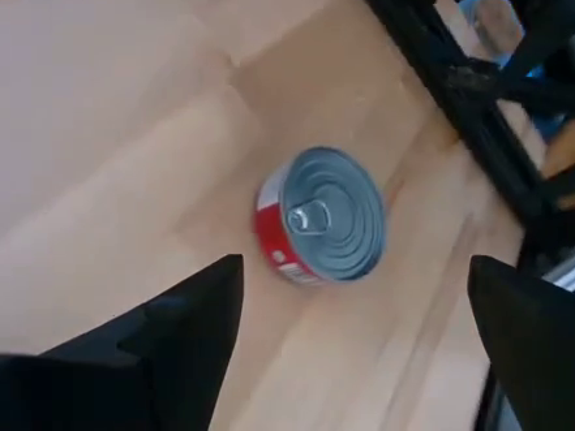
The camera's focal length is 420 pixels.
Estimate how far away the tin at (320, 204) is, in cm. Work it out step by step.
Actual size: about 8.5 cm
Opposite edges: (320, 146), (320, 280)
Size in pixels = 280 - 146 = 134 px
Depth = focal length * actual size / size in pixels = 420 * 8.5 / 134 = 26.6 cm
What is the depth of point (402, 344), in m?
0.310
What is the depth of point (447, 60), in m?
0.439
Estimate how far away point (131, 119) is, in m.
0.231
